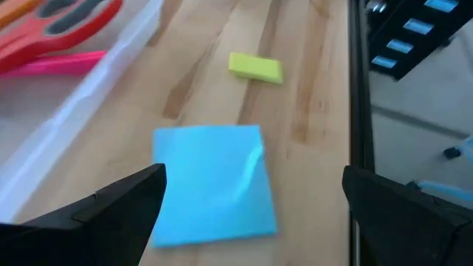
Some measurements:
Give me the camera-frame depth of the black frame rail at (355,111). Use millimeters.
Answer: 218 millimeters from the camera.
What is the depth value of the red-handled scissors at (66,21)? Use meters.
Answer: The depth is 0.172 meters.
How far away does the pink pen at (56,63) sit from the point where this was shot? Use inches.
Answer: Roughly 6.6 inches.
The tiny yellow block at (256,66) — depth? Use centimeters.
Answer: Estimated at 21.5 centimeters.
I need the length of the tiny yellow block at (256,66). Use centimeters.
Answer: 5.0 centimeters.
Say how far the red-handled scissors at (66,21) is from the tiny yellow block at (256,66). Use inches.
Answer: I get 5.9 inches.
